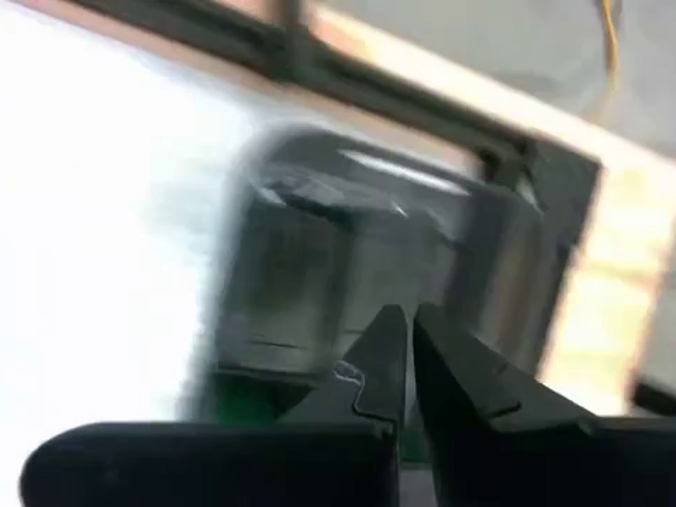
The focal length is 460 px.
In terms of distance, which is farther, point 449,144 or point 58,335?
point 449,144

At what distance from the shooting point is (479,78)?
275 millimetres

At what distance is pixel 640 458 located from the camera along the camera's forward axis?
3.4 cm

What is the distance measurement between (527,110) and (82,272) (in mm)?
271

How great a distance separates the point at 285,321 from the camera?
248mm

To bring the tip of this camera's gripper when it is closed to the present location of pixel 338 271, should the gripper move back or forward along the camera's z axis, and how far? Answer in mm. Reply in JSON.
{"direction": "forward", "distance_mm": 144}

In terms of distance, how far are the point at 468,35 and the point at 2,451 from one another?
4.115 ft

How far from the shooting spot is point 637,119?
136.5 cm

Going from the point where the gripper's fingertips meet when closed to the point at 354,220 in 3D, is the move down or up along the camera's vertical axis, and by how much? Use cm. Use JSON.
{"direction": "up", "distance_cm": 3.6}

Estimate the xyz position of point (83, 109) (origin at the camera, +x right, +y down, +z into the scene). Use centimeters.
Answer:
(-11.7, -6.7, 22.0)

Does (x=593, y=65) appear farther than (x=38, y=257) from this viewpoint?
Yes

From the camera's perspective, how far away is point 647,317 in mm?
345

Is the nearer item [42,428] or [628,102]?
[42,428]

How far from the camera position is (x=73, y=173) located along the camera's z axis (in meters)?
0.22

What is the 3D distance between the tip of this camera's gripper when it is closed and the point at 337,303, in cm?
14.6

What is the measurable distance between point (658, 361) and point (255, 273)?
182.5cm

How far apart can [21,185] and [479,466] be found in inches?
9.21

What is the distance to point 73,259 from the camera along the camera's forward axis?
228 millimetres

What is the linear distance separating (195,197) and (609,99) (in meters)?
1.48

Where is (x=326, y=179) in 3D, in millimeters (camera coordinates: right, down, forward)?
(-6, -40, 247)

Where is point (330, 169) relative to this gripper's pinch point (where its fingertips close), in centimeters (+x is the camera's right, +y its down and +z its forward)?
(-2.2, -6.3, 13.9)

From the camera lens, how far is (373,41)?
248mm

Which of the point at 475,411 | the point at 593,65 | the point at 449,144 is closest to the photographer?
the point at 475,411

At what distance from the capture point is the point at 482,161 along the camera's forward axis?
280 millimetres

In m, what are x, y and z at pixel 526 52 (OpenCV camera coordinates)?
(0.520, -0.555, 1.223)

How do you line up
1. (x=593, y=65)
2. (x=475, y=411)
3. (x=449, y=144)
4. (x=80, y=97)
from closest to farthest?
(x=475, y=411) → (x=80, y=97) → (x=449, y=144) → (x=593, y=65)

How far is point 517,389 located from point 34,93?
23.8 cm
